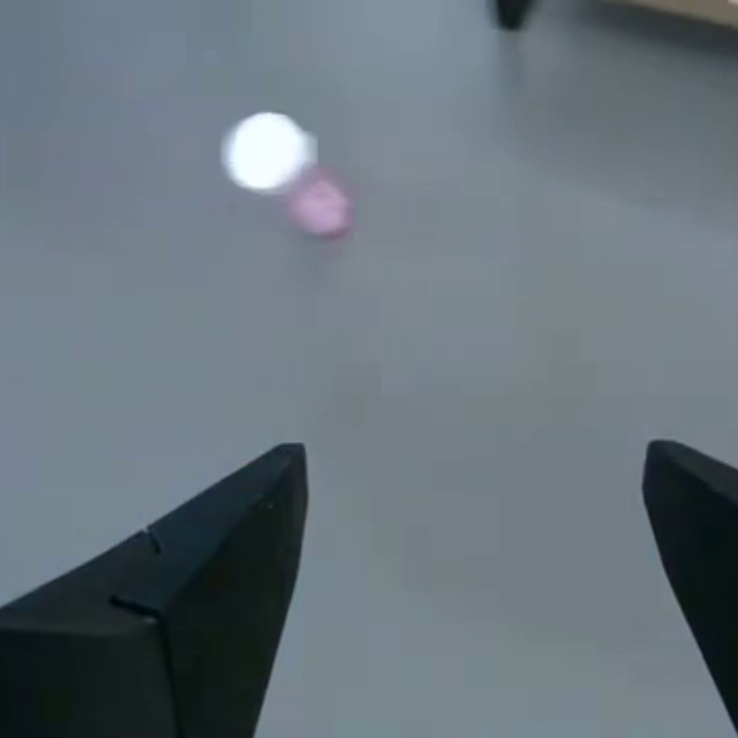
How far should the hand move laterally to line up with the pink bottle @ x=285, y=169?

left by 61 mm

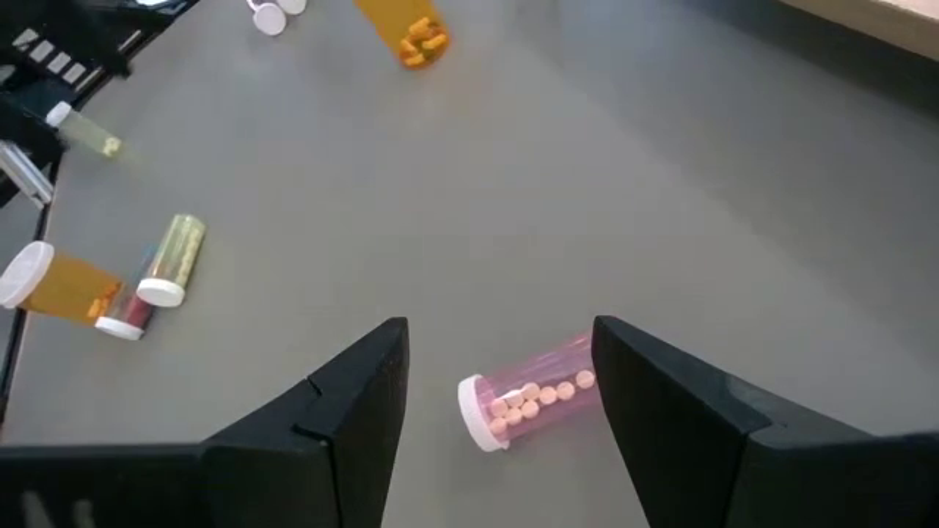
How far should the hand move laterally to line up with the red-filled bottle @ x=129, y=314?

left by 245 mm

